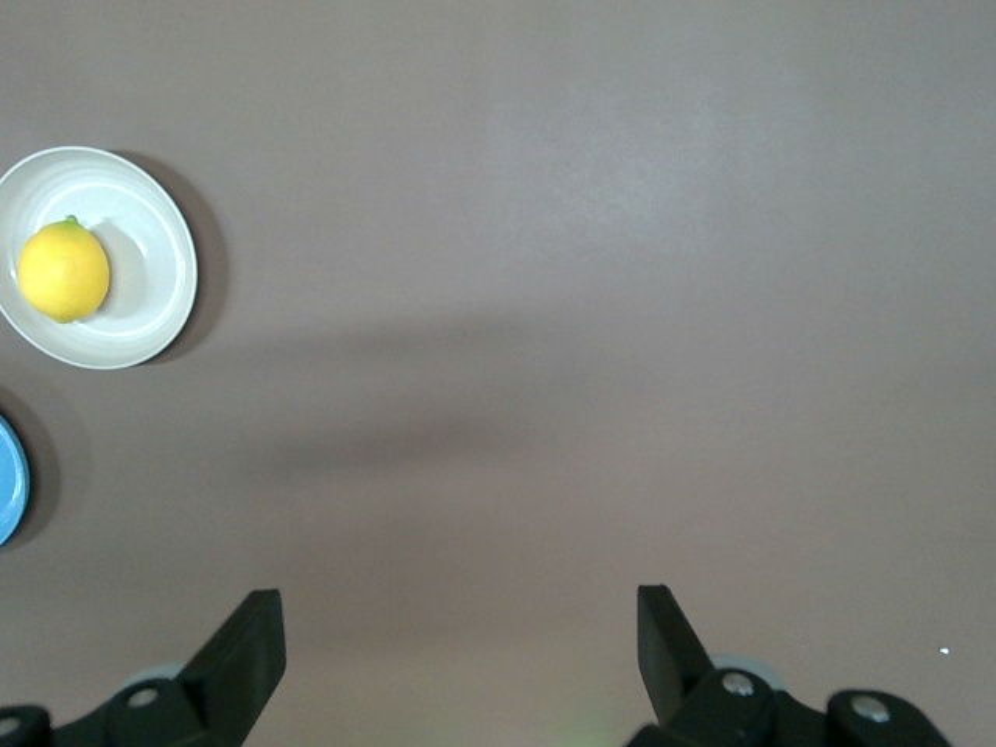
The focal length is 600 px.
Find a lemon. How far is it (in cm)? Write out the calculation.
Location: (64, 271)
Opposite edges: (42, 230), (85, 316)
Span in the image = √((85 − 42)² + (316 − 230)²) = 96 px
Actual span ≈ 7.7 cm
Distance = focal length × actual span ÷ span in the image = 600 × 7.7 ÷ 96 = 48.1 cm
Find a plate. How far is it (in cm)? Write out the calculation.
Location: (91, 185)
Opposite edges: (98, 150), (98, 368)
Span in the image = 368 − 150 = 218 px
Actual span ≈ 19.7 cm
Distance = focal length × actual span ÷ span in the image = 600 × 19.7 ÷ 218 = 54.2 cm
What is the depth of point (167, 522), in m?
0.613
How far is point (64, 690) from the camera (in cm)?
65.8
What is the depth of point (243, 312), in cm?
56.7
